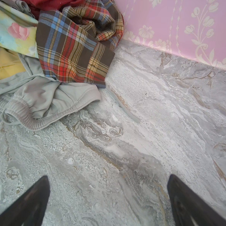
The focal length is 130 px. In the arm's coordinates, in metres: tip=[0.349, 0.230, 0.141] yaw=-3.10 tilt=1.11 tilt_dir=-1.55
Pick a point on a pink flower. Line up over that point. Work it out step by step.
Pink flower: at (17, 30)
Going straight down, the gripper lands at: (103, 197)
Error right in the image ≈ -0.168 m
Error up in the image ≈ 0.244 m
Image right, in the arm's axes = (cos(yaw), sin(yaw)) = (cos(-3.10), sin(-3.10)) = (-0.999, -0.042)
Image up, in the arm's axes = (-sin(yaw), cos(yaw)) = (0.042, -0.999)
Move = error right × image right + error up × image up = -0.168 × (-0.999, -0.042) + 0.244 × (0.042, -0.999) = (0.178, -0.237) m
Target = tip + move = (0.349, 0.230) + (0.178, -0.237) = (0.527, -0.007) m
Distance to move = √(0.178² + (-0.237)²) = 0.296 m
Lined up before moving (within 0.02 m)? 0.296 ≥ 0.02, so no
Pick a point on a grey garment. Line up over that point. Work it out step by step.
Grey garment: at (42, 101)
Going straight down, the gripper lands at: (103, 197)
Error right in the image ≈ -0.120 m
Error up in the image ≈ 0.147 m
Image right, in the arm's axes = (cos(yaw), sin(yaw)) = (cos(-3.10), sin(-3.10)) = (-0.999, -0.042)
Image up, in the arm's axes = (-sin(yaw), cos(yaw)) = (0.042, -0.999)
Move = error right × image right + error up × image up = -0.120 × (-0.999, -0.042) + 0.147 × (0.042, -0.999) = (0.126, -0.142) m
Target = tip + move = (0.349, 0.230) + (0.126, -0.142) = (0.475, 0.088) m
Distance to move = √(0.126² + (-0.142)²) = 0.190 m
Lined up before moving (within 0.02 m)? 0.190 ≥ 0.02, so no
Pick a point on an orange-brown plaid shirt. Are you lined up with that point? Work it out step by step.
Orange-brown plaid shirt: at (71, 48)
Going straight down, the gripper lands at: (103, 197)
Error right in the image ≈ -0.071 m
Error up in the image ≈ 0.250 m
Image right, in the arm's axes = (cos(yaw), sin(yaw)) = (cos(-3.10), sin(-3.10)) = (-0.999, -0.042)
Image up, in the arm's axes = (-sin(yaw), cos(yaw)) = (0.042, -0.999)
Move = error right × image right + error up × image up = -0.071 × (-0.999, -0.042) + 0.250 × (0.042, -0.999) = (0.081, -0.247) m
Target = tip + move = (0.349, 0.230) + (0.081, -0.247) = (0.430, -0.017) m
Distance to move = √(0.081² + (-0.247)²) = 0.260 m
Lined up (within 0.02 m)? 0.260 ≥ 0.02, so no
